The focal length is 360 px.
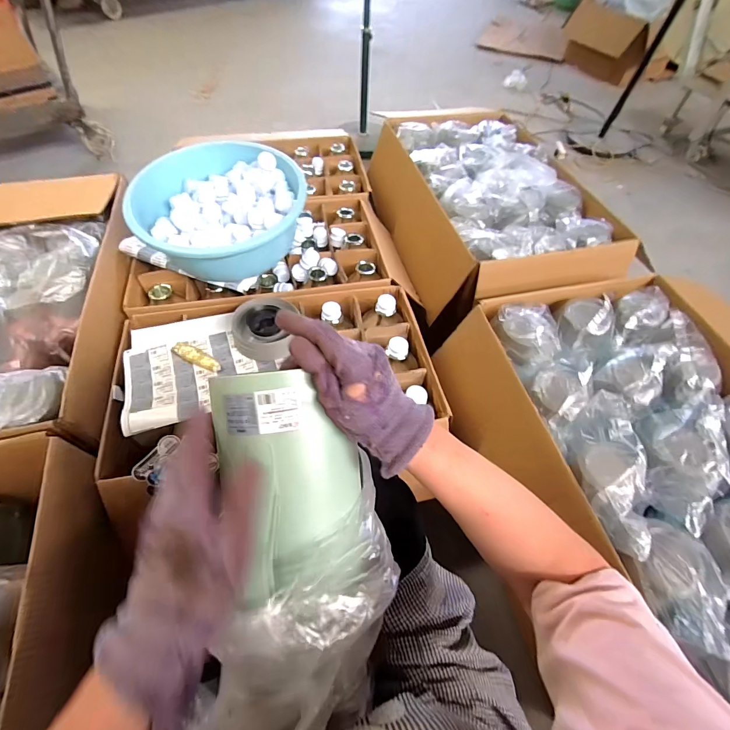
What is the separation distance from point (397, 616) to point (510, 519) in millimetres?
184

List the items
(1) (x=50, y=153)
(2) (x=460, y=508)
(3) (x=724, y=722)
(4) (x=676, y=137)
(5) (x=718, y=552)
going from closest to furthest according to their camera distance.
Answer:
(3) (x=724, y=722) < (2) (x=460, y=508) < (5) (x=718, y=552) < (1) (x=50, y=153) < (4) (x=676, y=137)

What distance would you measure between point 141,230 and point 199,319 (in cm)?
19.8

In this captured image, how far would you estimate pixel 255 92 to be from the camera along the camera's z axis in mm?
2078

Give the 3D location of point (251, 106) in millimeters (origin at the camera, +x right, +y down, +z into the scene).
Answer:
(-639, -1454, 2043)

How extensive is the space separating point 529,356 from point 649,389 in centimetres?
20.2

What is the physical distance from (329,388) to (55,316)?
0.80 m

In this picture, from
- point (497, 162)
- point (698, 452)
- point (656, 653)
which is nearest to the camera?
point (656, 653)

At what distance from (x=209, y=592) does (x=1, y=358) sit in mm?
766

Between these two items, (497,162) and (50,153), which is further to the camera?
(50,153)

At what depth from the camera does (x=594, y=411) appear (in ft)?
1.89

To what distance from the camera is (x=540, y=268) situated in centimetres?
104.7

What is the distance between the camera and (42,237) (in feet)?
2.58

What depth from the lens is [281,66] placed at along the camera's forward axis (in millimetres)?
2002

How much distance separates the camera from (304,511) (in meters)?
0.31

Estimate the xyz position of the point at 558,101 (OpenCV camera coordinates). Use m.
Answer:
(1.125, -1.527, 2.102)

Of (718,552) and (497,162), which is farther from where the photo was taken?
(497,162)

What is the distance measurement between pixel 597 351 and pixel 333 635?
27.81 inches

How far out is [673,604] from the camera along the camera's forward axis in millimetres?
444

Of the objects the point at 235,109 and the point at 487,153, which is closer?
the point at 487,153

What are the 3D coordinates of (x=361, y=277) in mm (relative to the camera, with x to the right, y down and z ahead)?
(-9, -210, 867)

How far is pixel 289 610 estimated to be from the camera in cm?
25.8

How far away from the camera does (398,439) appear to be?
11.77 inches
